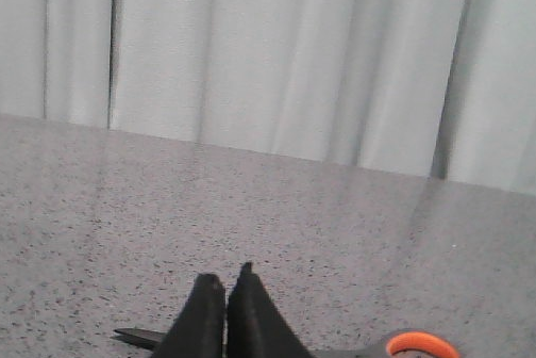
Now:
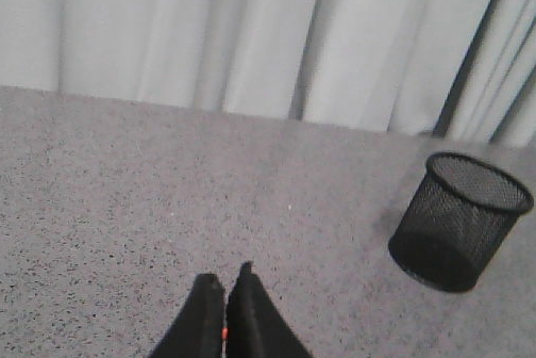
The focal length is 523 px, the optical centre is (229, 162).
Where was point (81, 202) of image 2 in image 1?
[228, 218]
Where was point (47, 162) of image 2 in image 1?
[192, 187]
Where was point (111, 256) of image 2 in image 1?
[264, 260]
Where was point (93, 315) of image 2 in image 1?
hidden
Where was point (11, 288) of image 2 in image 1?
[167, 272]
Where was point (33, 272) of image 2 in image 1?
[188, 263]
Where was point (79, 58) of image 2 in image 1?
[218, 113]
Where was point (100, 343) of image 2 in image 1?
hidden
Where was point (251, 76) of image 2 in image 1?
[388, 130]
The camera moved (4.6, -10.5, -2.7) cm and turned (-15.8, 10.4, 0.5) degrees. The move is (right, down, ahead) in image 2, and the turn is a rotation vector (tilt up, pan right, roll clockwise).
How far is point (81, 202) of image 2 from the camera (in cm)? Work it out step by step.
Match in image 1: (228, 218)
Lens distortion: small
Corrected for the turn = (228, 218) rotated by (15.8, -10.4, -0.5) degrees = (131, 72)
Parallax in y = 72 - 202 = -130 px
Pixels from centre = 72 - 162 = -90 px
Depth = (focal length * move down - pixels from centre * move ahead) / parallax = (523 * (-10.5) - (-90) * (-2.7)) / (-130) = (-5491.5 - 243) / (-130) = -5734.5 / (-130) = 44.1 cm
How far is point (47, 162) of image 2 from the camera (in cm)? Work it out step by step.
Match in image 1: (192, 187)
Lens distortion: small
Corrected for the turn = (192, 187) rotated by (15.8, -10.4, -0.5) degrees = (91, 40)
Parallax in y = 40 - 162 = -122 px
Pixels from centre = 40 - 162 = -122 px
Depth = (focal length * move down - pixels from centre * move ahead) / parallax = (523 * (-10.5) - (-122) * (-2.7)) / (-122) = (-5491.5 - 329.4) / (-122) = -5820.9 / (-122) = 47.7 cm
